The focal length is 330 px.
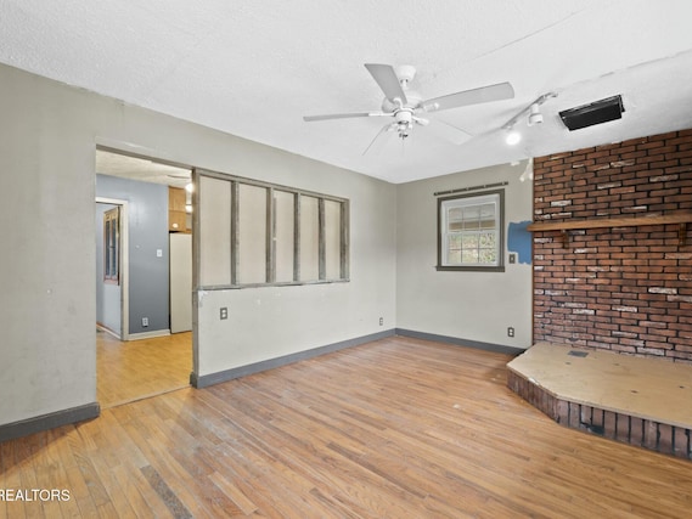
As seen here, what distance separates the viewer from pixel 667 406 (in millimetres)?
2429

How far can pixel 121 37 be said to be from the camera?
2.10m

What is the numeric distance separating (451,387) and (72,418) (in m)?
3.39

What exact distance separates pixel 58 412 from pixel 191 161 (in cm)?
245

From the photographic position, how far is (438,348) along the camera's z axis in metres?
5.03

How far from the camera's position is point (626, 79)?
2519mm

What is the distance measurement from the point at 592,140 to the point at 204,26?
4166 mm

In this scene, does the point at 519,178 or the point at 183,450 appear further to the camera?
the point at 519,178

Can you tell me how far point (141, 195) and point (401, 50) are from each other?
514cm

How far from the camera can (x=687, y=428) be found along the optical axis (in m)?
2.17

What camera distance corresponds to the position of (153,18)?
195cm

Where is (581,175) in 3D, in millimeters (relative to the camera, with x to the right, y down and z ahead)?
(2980, -1059, 4138)

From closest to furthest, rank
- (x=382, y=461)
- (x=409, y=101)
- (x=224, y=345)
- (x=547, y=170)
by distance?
1. (x=382, y=461)
2. (x=409, y=101)
3. (x=224, y=345)
4. (x=547, y=170)

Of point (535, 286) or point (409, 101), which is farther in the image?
point (535, 286)

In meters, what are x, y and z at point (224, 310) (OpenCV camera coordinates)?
(-1.34, 0.56, 3.66)

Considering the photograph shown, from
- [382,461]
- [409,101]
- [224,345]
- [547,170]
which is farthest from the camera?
[547,170]

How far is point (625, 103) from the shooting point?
2.91 m

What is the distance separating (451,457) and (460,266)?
11.2ft

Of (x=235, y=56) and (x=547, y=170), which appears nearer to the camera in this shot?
(x=235, y=56)

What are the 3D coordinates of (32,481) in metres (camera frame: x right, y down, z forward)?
(-1.86, 1.32, 1.98)

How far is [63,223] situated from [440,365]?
4.14 metres

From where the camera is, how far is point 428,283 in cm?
559

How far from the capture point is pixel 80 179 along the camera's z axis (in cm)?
276
